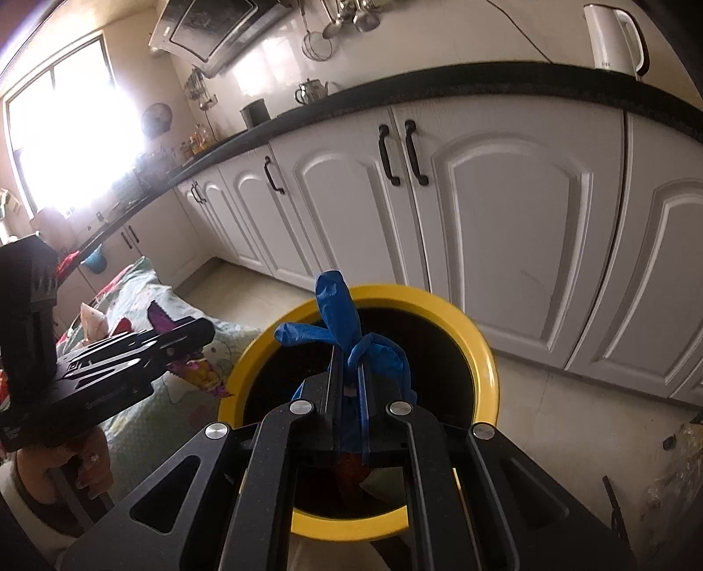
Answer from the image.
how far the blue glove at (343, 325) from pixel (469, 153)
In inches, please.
approximately 15.5 in
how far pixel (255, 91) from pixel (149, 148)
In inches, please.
approximately 44.1 in
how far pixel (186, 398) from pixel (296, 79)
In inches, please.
approximately 54.8 in
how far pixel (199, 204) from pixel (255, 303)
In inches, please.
approximately 25.9 in
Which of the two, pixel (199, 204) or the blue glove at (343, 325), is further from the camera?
pixel (199, 204)
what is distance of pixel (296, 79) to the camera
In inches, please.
approximately 40.0 in
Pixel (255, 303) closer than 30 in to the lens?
nope
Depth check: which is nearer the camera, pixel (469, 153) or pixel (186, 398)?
pixel (186, 398)
